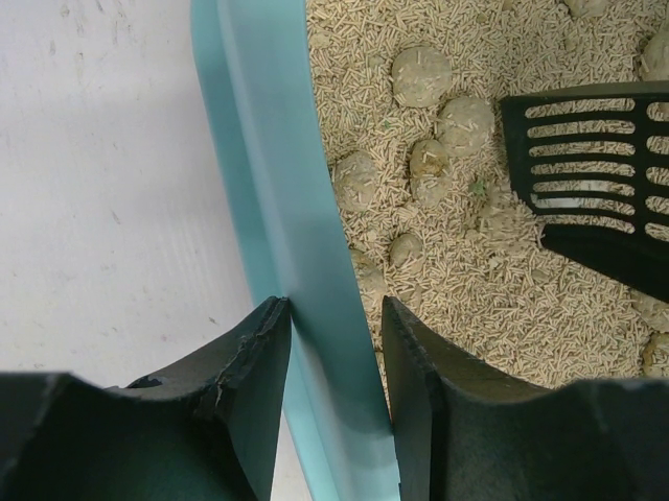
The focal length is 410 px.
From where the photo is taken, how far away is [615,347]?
0.906 ft

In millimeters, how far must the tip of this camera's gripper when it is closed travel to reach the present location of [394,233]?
110

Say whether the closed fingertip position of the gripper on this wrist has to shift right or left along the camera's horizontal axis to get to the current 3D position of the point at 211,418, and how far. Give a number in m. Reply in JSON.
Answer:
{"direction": "left", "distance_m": 0.018}

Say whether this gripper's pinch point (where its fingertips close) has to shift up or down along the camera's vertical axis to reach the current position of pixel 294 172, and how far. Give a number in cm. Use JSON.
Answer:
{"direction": "up", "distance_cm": 4.0}

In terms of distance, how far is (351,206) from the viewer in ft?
0.746

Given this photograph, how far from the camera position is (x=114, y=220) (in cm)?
25.5

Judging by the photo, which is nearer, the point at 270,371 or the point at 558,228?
the point at 270,371

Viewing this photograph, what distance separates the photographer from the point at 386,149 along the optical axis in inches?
9.50

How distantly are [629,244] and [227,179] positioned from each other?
0.227 m

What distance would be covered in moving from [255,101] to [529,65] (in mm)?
206

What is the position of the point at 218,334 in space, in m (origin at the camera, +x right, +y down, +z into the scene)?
(-0.077, 0.053, 0.273)

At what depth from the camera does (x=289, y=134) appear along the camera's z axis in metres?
0.110

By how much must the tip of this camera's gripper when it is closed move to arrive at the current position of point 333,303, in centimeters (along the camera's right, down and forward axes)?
(0.0, -0.4, -3.1)

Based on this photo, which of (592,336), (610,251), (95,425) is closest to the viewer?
(95,425)

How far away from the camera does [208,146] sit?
0.250 metres

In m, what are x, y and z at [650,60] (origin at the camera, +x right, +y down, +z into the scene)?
(0.189, -0.117, 0.243)

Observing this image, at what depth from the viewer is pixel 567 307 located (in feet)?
0.878

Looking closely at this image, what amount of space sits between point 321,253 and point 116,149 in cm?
19.5

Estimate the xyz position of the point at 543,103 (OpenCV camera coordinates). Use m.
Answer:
(0.113, -0.082, 0.220)

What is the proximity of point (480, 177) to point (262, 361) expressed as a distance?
20.3cm

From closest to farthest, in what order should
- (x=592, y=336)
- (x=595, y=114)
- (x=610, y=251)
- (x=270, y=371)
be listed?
(x=270, y=371) → (x=595, y=114) → (x=610, y=251) → (x=592, y=336)

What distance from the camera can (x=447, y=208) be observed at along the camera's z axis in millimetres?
251

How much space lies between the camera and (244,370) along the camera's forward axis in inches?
3.24

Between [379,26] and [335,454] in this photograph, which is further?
[379,26]

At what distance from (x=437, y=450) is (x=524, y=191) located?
224 millimetres

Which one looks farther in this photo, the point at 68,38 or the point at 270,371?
the point at 68,38
